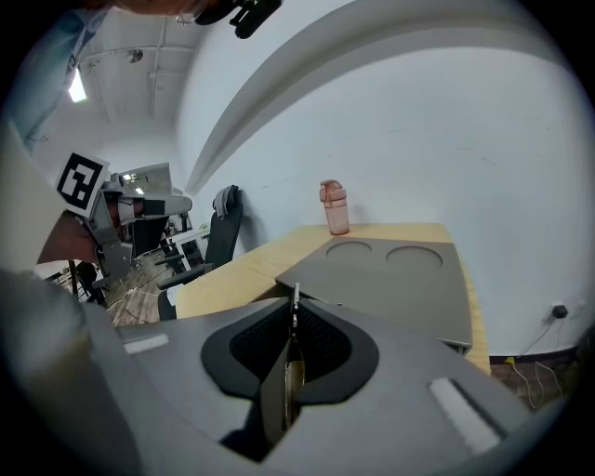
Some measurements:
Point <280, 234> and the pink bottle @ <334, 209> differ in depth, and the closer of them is the pink bottle @ <334, 209>.
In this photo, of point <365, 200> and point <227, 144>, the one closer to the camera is point <365, 200>.
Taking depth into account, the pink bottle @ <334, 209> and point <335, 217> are 26 millimeters apart.
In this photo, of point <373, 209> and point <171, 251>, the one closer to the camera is point <373, 209>.
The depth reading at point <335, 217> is 465 millimeters.
